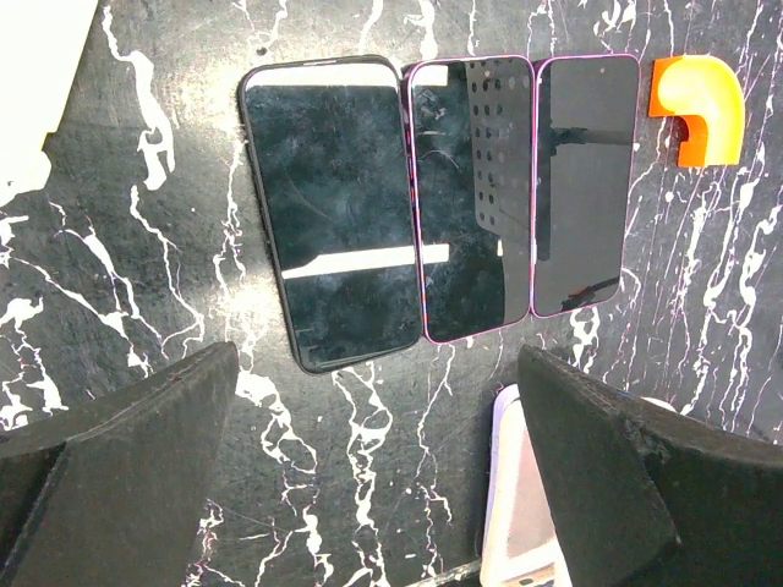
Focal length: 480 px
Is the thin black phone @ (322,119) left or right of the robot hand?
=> Left.
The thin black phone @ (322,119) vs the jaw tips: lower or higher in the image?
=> Higher.
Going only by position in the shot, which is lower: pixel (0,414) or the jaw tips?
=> Pixel (0,414).
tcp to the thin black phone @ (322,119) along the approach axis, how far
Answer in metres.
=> 0.112 metres.
